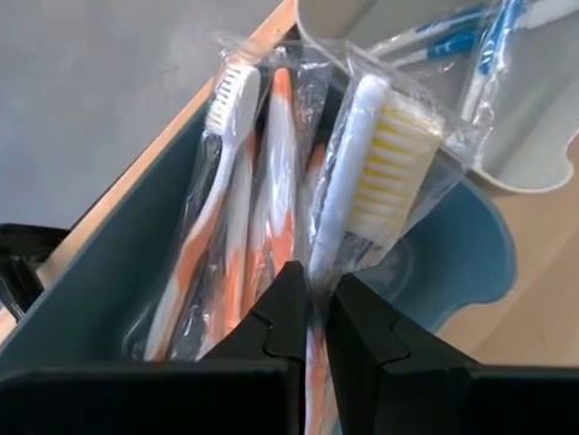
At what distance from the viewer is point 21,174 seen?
3.758 ft

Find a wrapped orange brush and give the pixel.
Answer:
(368, 181)

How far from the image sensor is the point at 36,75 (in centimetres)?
118.6

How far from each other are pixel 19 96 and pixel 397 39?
1340 mm

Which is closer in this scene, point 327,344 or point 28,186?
point 327,344

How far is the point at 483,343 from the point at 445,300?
6.3cm

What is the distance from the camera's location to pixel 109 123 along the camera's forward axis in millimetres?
1156

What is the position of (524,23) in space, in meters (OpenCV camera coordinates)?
(0.138, -0.114, 0.232)

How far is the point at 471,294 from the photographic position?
0.167 meters

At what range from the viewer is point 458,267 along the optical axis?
0.593 ft

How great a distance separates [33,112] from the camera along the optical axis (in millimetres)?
1170

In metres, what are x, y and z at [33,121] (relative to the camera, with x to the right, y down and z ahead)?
(-0.784, -0.293, 1.166)

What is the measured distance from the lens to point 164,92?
1162 millimetres

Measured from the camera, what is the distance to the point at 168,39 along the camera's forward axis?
118.4 cm

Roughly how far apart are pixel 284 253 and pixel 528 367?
0.137 m

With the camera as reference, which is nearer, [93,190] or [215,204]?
[215,204]

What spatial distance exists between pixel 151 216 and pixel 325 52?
10.2 centimetres

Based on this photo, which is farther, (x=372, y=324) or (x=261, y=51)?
(x=261, y=51)
